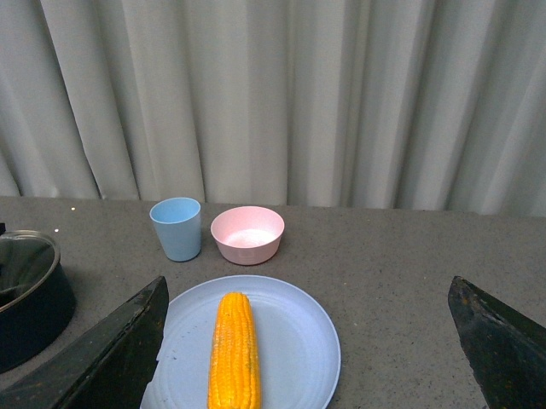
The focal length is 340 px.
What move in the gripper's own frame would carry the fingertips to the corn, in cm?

4.6 cm to the left, 22.9 cm down and 12.3 cm forward

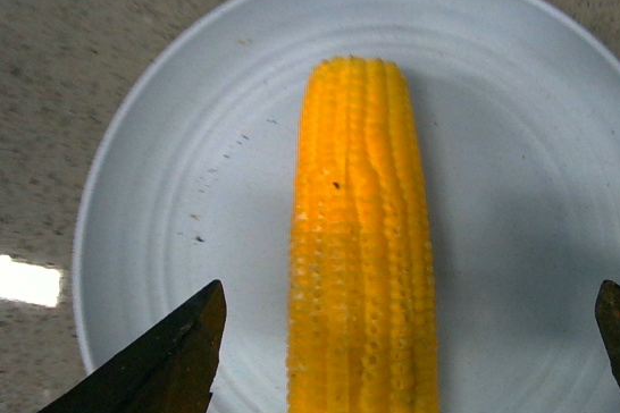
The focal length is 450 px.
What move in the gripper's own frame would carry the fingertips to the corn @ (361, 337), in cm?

0.9 cm to the left, 3.3 cm down and 1.6 cm forward

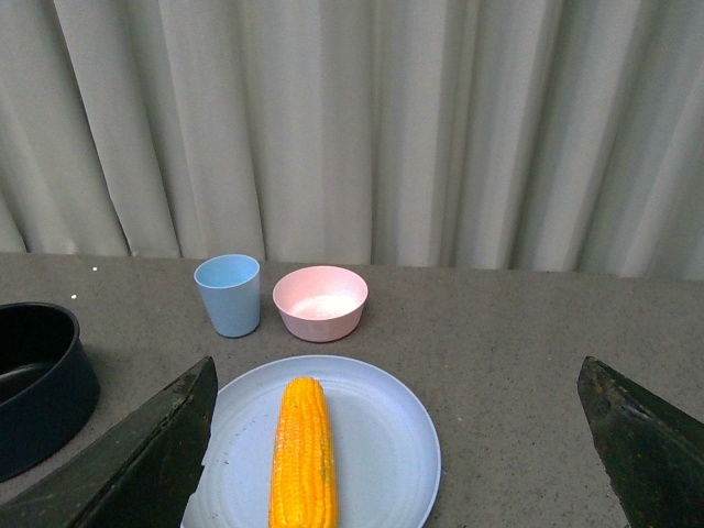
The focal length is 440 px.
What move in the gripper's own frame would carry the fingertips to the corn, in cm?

4.4 cm to the left, 22.9 cm down and 12.1 cm forward

